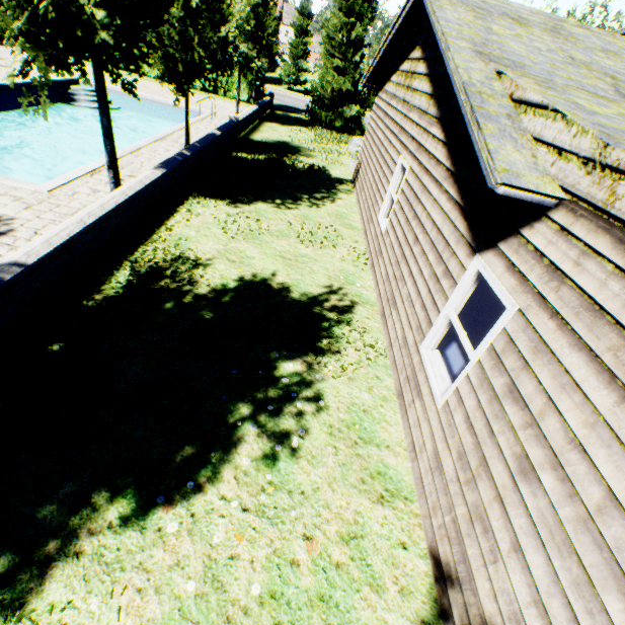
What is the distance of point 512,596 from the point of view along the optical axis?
8.13 feet

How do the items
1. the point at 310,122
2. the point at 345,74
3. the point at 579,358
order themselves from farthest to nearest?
the point at 310,122, the point at 345,74, the point at 579,358

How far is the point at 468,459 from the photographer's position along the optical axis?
10.7 ft

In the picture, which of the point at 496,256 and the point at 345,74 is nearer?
the point at 496,256

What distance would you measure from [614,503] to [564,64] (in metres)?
6.30

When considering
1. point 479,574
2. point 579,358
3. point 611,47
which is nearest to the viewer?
point 579,358

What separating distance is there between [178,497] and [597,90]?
298 inches

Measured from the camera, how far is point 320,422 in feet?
15.0

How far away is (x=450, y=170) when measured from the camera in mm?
4985

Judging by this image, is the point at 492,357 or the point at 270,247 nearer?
the point at 492,357

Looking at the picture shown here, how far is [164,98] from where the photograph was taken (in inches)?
768

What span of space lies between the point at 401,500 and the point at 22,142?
2045 cm

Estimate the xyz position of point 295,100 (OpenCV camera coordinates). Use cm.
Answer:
(-179, -2184, 3338)

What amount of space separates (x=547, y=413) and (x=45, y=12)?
8.90m

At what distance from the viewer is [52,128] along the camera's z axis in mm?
16262

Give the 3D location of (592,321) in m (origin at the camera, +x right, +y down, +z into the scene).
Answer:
(1.95, 0.06, 2.29)

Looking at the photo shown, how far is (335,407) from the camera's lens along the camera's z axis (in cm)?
483

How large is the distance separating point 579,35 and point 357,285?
6693mm

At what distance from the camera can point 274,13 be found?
67.3 feet

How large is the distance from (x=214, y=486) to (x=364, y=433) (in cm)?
210

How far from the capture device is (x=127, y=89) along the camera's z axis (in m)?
6.92

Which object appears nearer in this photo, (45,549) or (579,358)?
(579,358)

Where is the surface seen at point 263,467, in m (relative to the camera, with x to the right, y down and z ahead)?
(-0.59, 1.87, 3.91)
